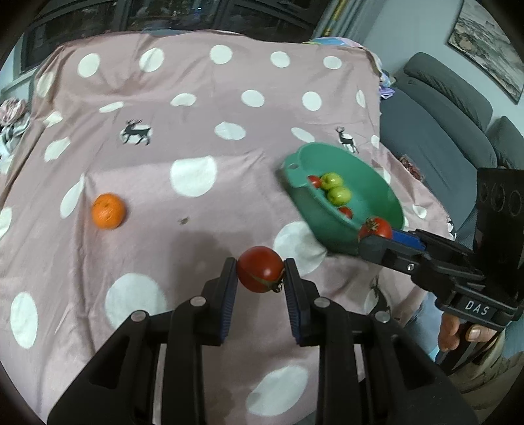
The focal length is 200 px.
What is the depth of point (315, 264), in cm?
22.1
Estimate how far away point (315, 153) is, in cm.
33.4
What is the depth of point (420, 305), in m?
0.315
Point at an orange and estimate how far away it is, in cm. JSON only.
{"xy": [108, 210], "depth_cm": 17.6}
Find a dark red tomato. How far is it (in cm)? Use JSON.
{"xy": [259, 267], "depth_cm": 10.5}
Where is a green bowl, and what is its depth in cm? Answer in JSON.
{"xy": [373, 196], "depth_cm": 34.7}
